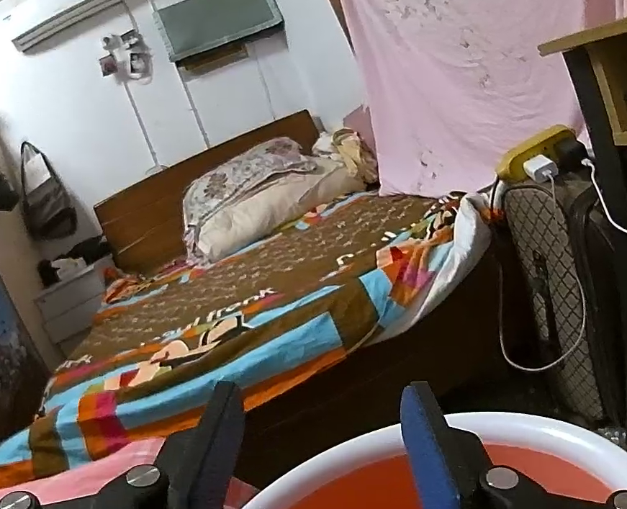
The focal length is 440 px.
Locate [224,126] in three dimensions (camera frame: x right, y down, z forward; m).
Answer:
(-0.549, -0.794, 2.628)

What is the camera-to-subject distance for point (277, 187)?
2123mm

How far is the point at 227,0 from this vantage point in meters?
2.437

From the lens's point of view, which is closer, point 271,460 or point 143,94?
point 271,460

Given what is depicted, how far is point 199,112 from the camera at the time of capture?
258.1cm

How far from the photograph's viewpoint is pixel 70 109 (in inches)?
93.79

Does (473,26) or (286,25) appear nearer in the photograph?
(473,26)

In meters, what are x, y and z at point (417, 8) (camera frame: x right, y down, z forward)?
(0.337, -0.810, 1.271)

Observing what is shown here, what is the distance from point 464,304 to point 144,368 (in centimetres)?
60.5

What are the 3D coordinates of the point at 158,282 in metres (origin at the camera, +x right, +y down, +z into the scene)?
(-0.770, 0.134, 2.104)

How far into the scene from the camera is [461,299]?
0.745 meters

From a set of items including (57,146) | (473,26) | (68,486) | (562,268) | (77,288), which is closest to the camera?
(68,486)

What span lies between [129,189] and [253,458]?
2164 millimetres

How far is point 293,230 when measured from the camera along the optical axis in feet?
6.230

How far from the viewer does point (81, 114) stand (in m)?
2.407

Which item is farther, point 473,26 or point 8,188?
point 8,188

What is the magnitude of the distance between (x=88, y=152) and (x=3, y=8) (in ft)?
4.384

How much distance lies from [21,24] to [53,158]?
0.947 metres

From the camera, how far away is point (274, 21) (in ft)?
8.236

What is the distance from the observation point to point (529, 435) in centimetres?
24.4

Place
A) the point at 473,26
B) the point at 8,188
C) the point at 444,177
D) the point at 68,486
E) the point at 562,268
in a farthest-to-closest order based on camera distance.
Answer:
the point at 8,188, the point at 444,177, the point at 473,26, the point at 562,268, the point at 68,486

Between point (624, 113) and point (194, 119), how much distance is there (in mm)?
2509

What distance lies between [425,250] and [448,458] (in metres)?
0.715
